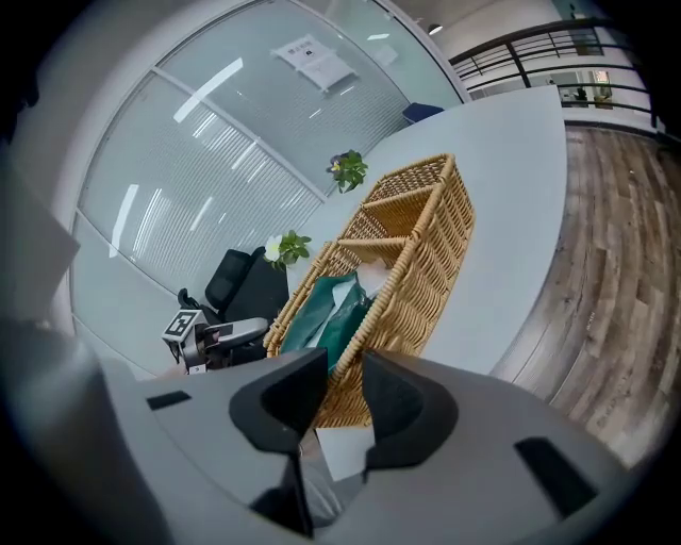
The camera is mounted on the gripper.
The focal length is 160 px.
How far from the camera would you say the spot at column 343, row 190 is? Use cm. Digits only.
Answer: 43.2
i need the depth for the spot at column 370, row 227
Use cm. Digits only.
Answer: 22.6
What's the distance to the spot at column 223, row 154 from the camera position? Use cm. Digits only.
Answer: 65.7
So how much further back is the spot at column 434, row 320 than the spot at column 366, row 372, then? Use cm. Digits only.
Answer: 4.7
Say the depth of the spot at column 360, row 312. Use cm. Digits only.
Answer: 15.3
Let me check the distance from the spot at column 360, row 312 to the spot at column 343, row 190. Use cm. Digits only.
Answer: 38.8
